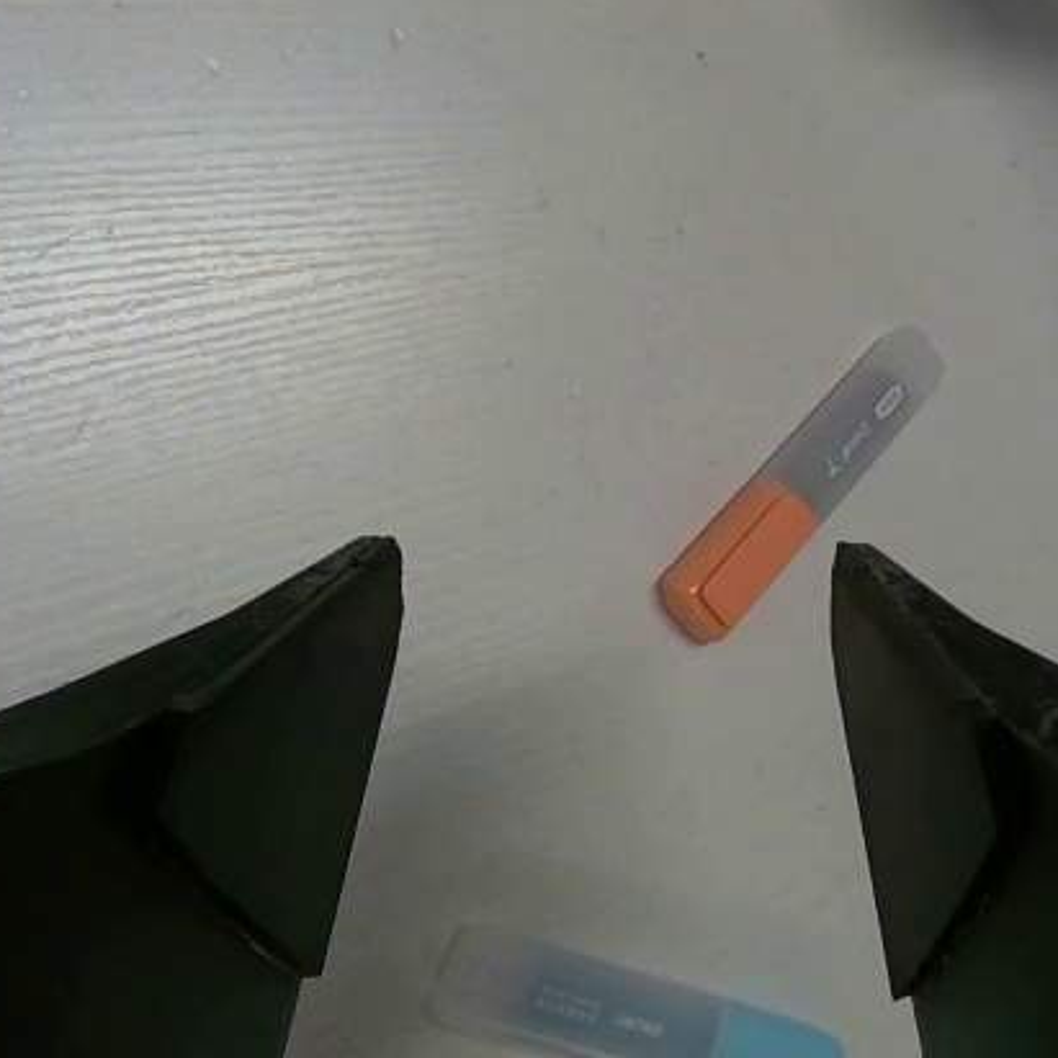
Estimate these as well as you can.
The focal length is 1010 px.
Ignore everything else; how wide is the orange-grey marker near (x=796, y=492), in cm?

About 2.5 cm.

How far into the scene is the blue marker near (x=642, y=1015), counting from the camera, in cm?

Looks like 25.1 cm.

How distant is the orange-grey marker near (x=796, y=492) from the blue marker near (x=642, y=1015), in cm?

The distance is about 14.1 cm.

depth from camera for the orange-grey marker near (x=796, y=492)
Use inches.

Looks like 11.2 in.

